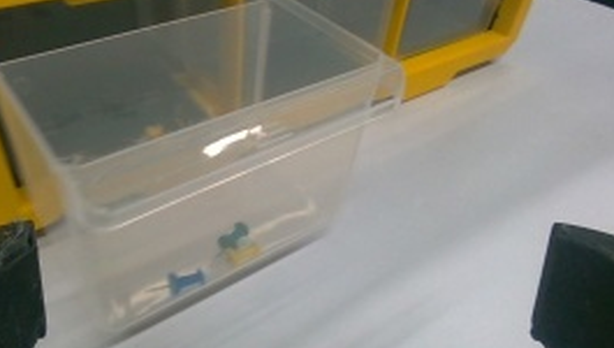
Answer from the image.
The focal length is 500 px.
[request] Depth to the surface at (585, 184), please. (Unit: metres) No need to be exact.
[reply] 0.32 m
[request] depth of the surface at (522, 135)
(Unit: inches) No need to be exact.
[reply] 14 in
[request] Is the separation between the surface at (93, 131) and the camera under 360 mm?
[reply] yes
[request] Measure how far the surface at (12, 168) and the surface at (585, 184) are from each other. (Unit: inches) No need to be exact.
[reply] 12 in
